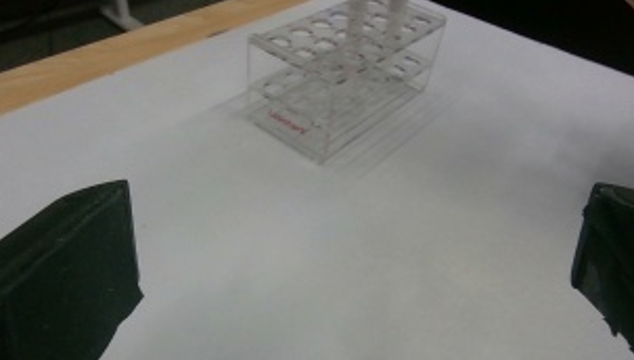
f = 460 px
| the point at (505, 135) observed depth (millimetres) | 395 |
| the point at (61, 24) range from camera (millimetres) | 1715 |
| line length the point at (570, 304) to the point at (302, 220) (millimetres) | 170 |
